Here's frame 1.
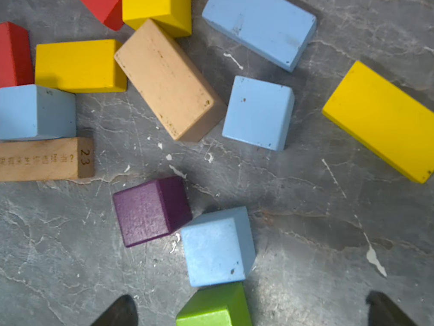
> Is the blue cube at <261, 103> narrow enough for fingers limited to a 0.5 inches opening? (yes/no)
no
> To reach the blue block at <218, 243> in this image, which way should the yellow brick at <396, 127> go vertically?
down
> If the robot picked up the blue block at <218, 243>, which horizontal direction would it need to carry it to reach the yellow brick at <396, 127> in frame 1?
right
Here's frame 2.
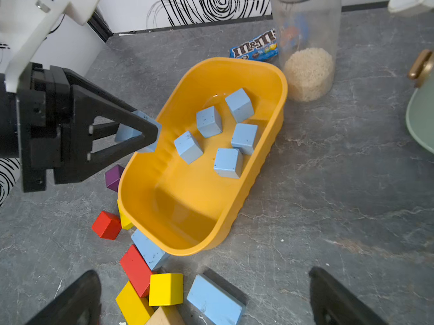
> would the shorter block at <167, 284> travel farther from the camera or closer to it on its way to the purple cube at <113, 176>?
farther
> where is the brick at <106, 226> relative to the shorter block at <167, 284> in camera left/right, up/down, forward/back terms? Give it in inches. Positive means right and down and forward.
[-4.1, -1.6, 2.9]
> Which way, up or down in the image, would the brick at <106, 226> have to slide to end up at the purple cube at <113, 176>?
up
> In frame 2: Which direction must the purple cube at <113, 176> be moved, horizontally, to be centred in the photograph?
right
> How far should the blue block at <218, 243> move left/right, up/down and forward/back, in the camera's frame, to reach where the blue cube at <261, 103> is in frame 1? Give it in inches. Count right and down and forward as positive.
[0.9, -2.6, -0.1]
